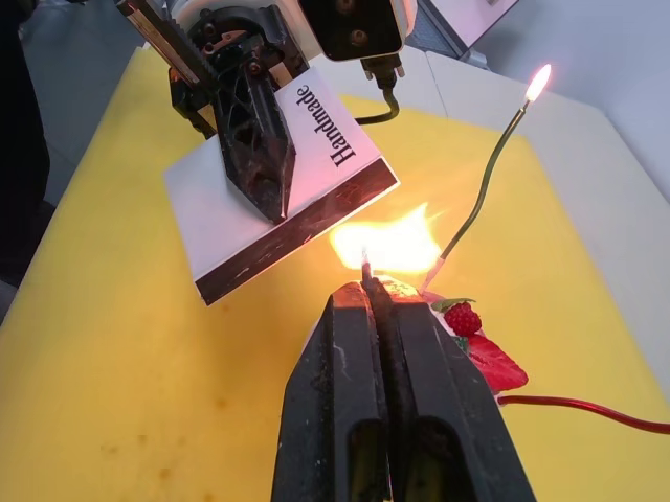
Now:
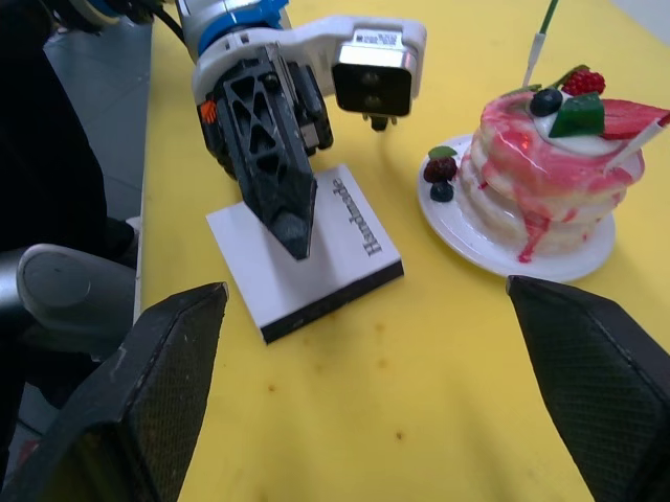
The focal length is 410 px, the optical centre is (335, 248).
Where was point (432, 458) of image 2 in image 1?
out of view
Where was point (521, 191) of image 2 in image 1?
hidden
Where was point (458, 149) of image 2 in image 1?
hidden
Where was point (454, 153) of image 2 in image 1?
hidden
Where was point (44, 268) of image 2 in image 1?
out of view
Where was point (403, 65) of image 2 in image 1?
moved
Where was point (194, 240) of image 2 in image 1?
[75, 342]
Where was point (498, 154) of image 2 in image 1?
hidden
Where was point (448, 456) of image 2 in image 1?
out of view
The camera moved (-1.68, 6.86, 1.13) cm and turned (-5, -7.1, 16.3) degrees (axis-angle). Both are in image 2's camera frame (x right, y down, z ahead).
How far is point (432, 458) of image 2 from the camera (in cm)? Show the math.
In image 1: out of view, so can't triangulate
Depth by eye ≈ 17.2 cm
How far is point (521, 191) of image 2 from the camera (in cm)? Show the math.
In image 1: hidden, so can't triangulate
Depth by eye ≈ 20.4 cm
